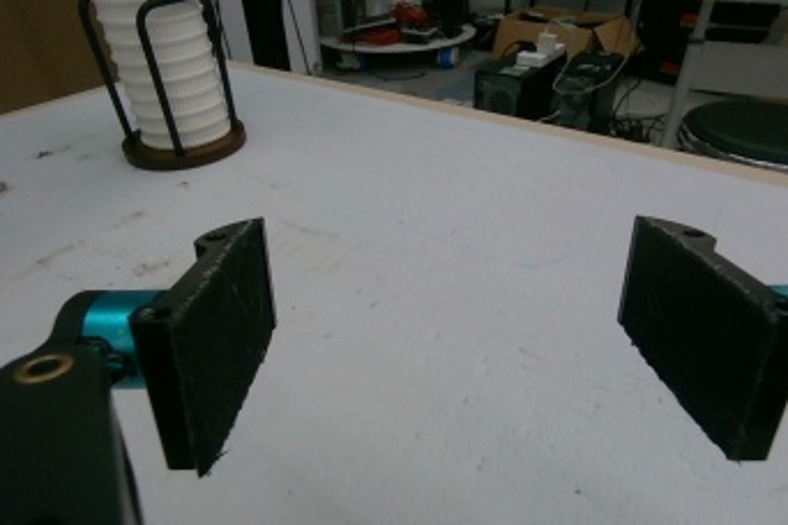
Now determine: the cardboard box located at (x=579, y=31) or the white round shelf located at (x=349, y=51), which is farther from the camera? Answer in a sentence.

When the cardboard box located at (x=579, y=31) and the white round shelf located at (x=349, y=51) are compared by camera distance, the farther is the white round shelf.

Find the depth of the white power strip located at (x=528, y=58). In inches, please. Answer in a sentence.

The white power strip located at (x=528, y=58) appears at a camera distance of 69.4 inches.

